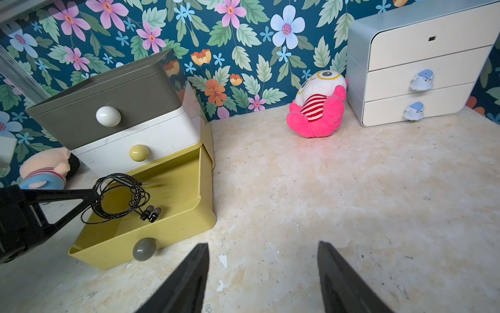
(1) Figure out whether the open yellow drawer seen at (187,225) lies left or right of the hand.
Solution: My answer: left.
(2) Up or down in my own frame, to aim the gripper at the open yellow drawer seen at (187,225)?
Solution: The gripper should go down.
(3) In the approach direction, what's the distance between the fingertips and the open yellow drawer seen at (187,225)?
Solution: Estimated 131mm.
